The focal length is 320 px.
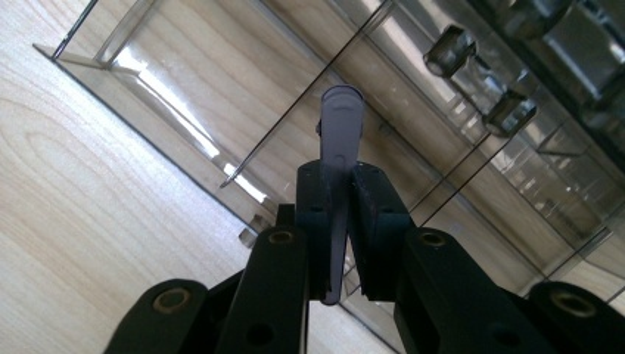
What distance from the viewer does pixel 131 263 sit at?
0.15 meters

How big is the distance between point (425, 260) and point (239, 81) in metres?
0.11

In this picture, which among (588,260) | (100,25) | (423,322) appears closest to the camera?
(423,322)

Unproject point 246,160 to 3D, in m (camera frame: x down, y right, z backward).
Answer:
(-0.008, -0.030, -0.147)

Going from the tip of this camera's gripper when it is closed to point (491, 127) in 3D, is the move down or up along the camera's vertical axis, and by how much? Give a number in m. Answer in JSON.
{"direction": "up", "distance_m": 0.020}

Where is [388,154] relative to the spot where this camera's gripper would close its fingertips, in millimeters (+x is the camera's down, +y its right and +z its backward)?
(-17, 26, -35)

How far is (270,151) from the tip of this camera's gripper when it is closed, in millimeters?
48

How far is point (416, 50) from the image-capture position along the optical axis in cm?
13.9

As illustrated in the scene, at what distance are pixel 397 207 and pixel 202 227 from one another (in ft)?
0.35

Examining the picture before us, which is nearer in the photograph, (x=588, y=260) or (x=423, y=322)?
(x=423, y=322)

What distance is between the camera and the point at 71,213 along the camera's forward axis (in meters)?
0.15

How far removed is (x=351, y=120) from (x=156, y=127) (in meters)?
0.10

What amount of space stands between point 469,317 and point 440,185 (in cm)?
10.8

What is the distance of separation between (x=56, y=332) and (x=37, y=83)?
0.396 ft

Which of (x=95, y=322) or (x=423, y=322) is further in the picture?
(x=95, y=322)

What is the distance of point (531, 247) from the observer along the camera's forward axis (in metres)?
0.16

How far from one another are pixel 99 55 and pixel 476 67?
0.487 feet

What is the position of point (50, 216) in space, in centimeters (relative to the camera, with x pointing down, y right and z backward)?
(1.9, -12.3, -15.0)

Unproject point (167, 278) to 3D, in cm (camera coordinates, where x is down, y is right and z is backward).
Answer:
(4.9, -7.0, -15.5)

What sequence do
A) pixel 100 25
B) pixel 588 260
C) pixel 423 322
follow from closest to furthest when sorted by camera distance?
pixel 423 322, pixel 100 25, pixel 588 260

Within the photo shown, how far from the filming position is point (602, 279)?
160 millimetres

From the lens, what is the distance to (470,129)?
14.5cm

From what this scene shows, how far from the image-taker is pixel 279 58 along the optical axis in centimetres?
14.0

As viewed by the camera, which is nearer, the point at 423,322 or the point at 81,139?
the point at 423,322

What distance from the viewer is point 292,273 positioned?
0.198 feet

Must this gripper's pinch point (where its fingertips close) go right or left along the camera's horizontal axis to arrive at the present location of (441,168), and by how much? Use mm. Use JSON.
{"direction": "right", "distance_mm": 51}

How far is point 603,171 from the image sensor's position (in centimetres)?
14.9
